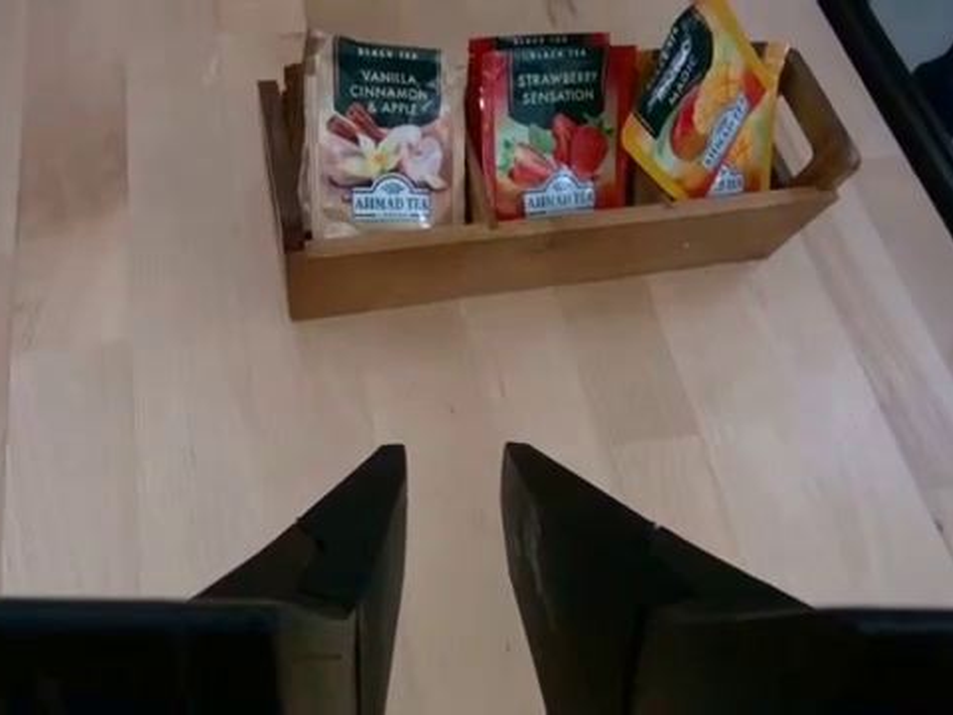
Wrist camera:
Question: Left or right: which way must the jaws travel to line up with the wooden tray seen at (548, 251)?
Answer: Right!

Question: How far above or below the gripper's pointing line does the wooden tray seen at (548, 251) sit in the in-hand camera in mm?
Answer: Target offset 8 mm up.

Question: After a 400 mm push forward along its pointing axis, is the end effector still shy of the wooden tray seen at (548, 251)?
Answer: No.

